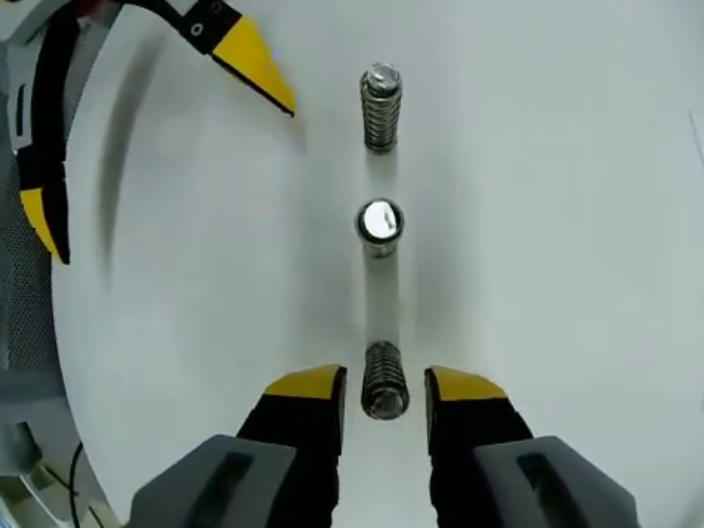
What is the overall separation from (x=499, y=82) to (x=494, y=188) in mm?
69

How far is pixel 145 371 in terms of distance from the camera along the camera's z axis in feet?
0.515

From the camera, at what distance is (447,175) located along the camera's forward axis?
0.148 meters

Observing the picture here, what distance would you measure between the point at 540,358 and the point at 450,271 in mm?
73

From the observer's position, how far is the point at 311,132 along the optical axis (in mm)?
153

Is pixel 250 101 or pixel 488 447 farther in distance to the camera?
pixel 250 101

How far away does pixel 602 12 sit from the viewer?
140 millimetres

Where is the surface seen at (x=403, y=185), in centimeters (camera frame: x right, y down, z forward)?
(2.5, -3.8, 14.9)

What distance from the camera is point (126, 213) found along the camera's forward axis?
0.161 metres

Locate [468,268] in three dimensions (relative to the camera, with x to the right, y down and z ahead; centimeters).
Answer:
(5.7, 0.3, 14.6)

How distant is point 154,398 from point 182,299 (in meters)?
0.073

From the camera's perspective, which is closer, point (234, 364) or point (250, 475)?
point (250, 475)

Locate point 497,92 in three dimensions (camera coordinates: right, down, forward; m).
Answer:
(0.083, -0.098, 0.147)

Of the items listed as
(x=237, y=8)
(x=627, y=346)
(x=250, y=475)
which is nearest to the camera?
(x=250, y=475)

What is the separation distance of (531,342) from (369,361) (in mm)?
87

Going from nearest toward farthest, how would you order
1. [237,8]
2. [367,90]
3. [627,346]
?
[367,90] < [627,346] < [237,8]

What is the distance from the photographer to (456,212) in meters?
0.147

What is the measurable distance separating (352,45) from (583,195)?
0.539 feet

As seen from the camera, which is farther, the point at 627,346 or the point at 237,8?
the point at 237,8

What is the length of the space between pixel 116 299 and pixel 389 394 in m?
0.177

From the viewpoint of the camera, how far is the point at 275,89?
113mm

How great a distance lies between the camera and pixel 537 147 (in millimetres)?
144

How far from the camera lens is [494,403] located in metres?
0.084
